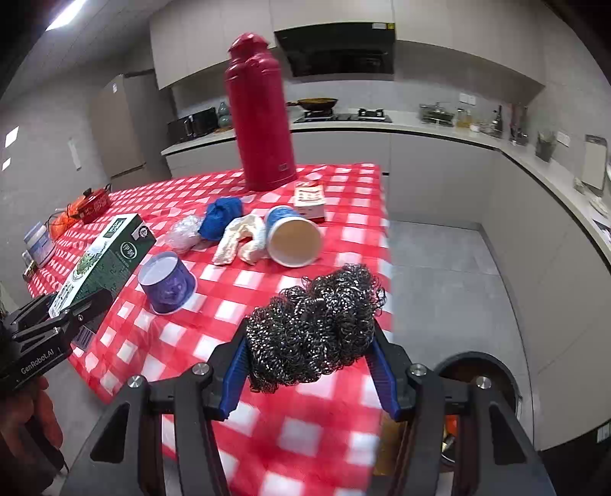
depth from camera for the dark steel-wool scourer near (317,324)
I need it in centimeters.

9.1

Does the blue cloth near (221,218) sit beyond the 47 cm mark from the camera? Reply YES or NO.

NO

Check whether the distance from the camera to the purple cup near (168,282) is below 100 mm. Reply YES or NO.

NO

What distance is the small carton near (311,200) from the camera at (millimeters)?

383

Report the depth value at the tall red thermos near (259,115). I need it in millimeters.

394

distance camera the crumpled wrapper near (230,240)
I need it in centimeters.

34.2

